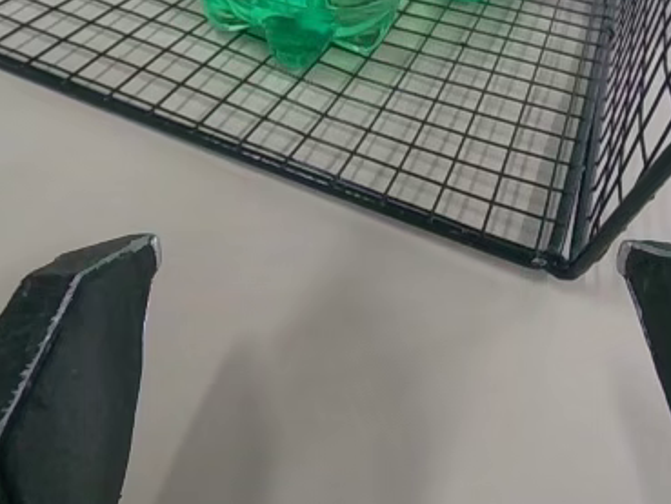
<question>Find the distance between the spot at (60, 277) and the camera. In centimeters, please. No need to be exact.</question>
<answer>8 cm</answer>
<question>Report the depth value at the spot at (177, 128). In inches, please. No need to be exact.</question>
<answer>7 in</answer>
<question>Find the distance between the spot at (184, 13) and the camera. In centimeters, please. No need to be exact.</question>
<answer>22 cm</answer>
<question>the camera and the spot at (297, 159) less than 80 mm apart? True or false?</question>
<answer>False</answer>
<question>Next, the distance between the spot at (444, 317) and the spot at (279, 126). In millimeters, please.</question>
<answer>68 mm</answer>
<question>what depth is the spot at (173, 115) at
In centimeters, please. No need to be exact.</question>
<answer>18 cm</answer>
